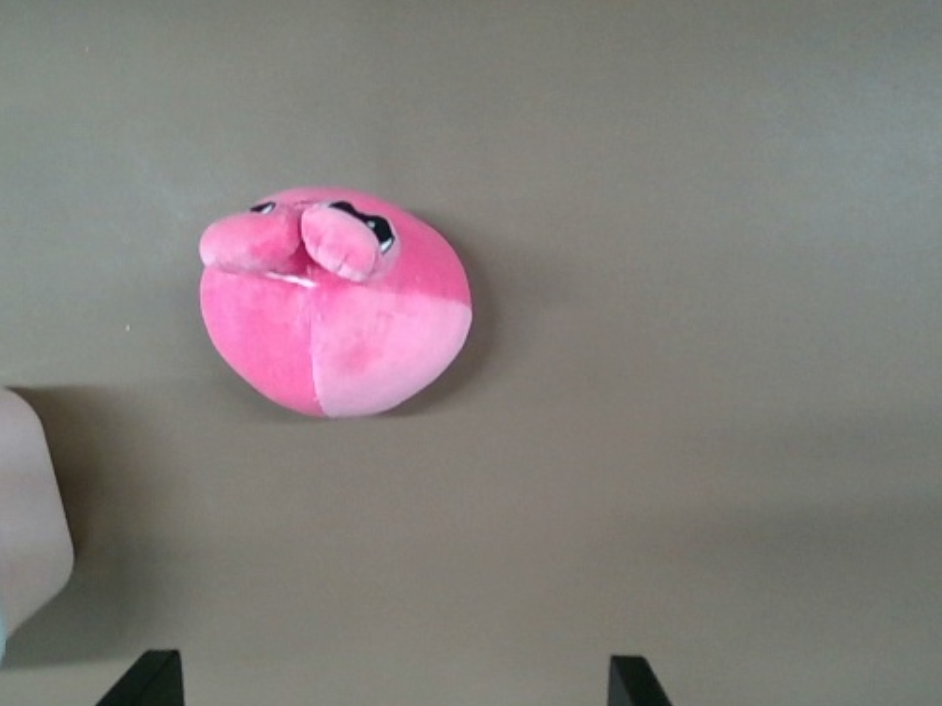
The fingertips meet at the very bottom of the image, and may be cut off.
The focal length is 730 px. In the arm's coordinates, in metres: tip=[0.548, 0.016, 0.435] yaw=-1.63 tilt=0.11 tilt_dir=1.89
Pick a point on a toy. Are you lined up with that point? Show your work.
Toy: at (338, 304)
Where the gripper would land: (490, 399)
Offset right in the picture: about -0.086 m
Offset up in the picture: about 0.079 m
Picture right, in the arm's axes = (cos(yaw), sin(yaw)) = (cos(-1.63), sin(-1.63)) = (-0.059, -0.998)
Picture up, in the arm's axes = (-sin(yaw), cos(yaw)) = (0.998, -0.059)
Move = offset right * picture right + offset up * picture up = -0.086 * (-0.059, -0.998) + 0.079 * (0.998, -0.059) = (0.084, 0.081) m
New position = tip + move = (0.548, 0.016) + (0.084, 0.081) = (0.632, 0.097) m
Distance to move = sqrt(0.084^2 + 0.081^2) = 0.117 m
Lined up (within 0.02 m)? 0.117 >= 0.02, so no
